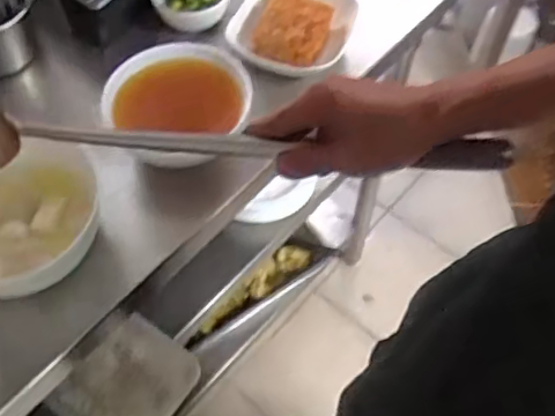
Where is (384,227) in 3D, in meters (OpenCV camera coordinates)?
(0.251, 0.043, 1.588)

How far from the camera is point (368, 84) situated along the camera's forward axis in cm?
48.3

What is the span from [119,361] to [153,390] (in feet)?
0.200

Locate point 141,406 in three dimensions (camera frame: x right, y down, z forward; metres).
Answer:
(-0.188, 0.270, 0.894)

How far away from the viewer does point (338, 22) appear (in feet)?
2.762

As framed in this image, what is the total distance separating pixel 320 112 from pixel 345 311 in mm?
1123

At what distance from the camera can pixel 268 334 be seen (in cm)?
149.5

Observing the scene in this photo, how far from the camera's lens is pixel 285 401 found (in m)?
1.472

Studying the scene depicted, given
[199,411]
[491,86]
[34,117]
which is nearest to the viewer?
[491,86]

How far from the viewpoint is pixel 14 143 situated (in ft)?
1.815

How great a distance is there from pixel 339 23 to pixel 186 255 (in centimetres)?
36.5

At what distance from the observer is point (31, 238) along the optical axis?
0.662 m

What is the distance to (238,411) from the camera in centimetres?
144.6

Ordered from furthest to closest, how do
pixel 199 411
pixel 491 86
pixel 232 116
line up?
pixel 199 411 > pixel 232 116 > pixel 491 86

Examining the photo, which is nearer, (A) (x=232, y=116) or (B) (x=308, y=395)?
(A) (x=232, y=116)

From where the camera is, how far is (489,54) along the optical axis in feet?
5.417

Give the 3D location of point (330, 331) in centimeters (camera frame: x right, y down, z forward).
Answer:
(11.7, 28.1, 153.8)

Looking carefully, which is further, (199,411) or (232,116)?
(199,411)

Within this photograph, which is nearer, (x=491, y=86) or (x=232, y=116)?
(x=491, y=86)

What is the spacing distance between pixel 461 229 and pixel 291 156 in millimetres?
1221

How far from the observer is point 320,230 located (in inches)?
54.78

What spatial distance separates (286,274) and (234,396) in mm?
304

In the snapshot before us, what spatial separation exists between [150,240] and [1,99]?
293 mm
